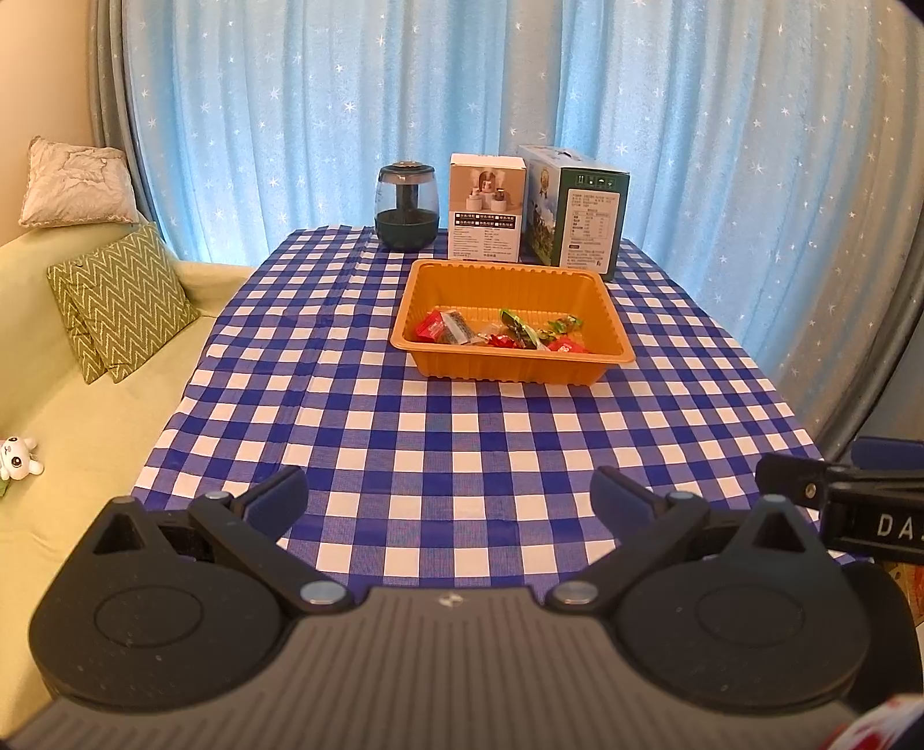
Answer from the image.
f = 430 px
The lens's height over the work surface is 32.8 cm.
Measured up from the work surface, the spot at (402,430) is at 0.0 cm.
